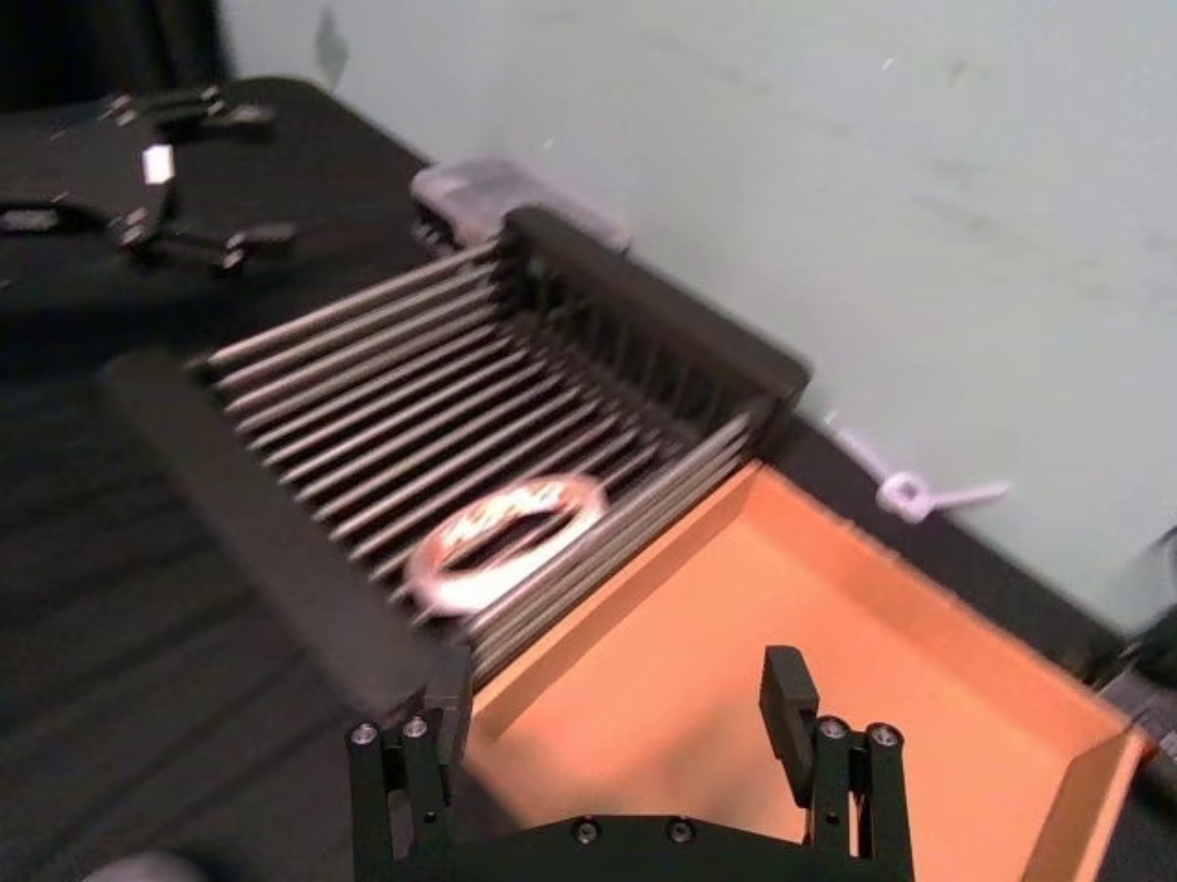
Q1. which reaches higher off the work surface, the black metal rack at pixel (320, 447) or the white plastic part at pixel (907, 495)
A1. black metal rack

